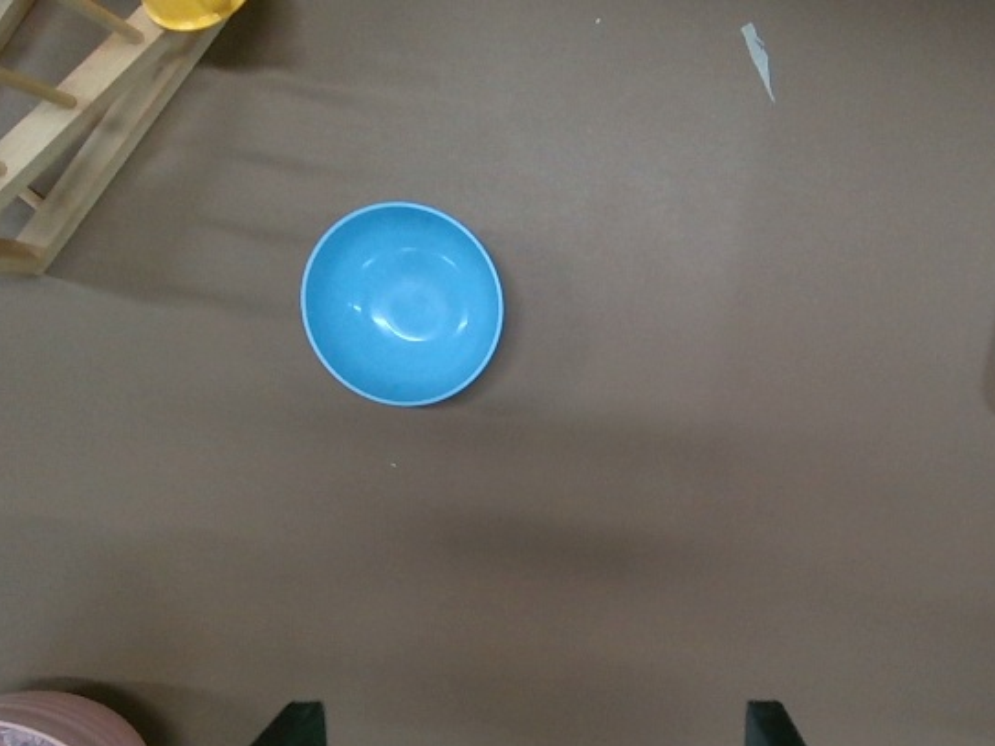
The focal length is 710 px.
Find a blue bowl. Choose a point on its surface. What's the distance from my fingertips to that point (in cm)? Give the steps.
Where the fingertips would meet: pixel (538, 716), depth ≈ 16.4 cm
Blue bowl: pixel (400, 288), depth ≈ 50.7 cm
Forward = object depth − fingertip depth = 50.7 − 16.4 = 34.3 cm
Right of the fingertips ≈ -12.1 cm
Down from the fingertips ≈ -17.6 cm
Total distance = √(forward² + right² + down²) = √(34.3² + (-12.1)² + (-17.6)²) = 40.4 cm
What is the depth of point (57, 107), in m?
0.42
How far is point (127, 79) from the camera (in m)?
0.44
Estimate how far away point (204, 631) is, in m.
0.57
